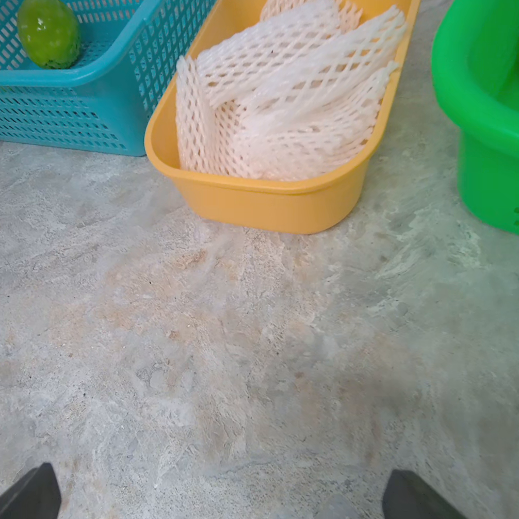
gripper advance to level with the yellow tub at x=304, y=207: 158 mm
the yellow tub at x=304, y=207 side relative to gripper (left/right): right
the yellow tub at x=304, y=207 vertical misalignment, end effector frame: 31 mm up
